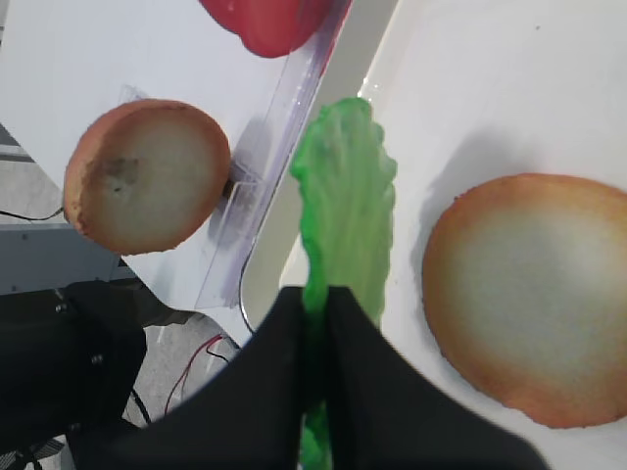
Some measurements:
| the surface at (585, 117) distance to camera | 192 mm. |
| the surface at (596, 188) distance to camera | 177 mm. |
| the surface at (132, 316) distance to camera | 413 mm. |
| the surface at (518, 264) distance to camera | 191 mm. |
| the surface at (241, 399) distance to camera | 70 mm. |
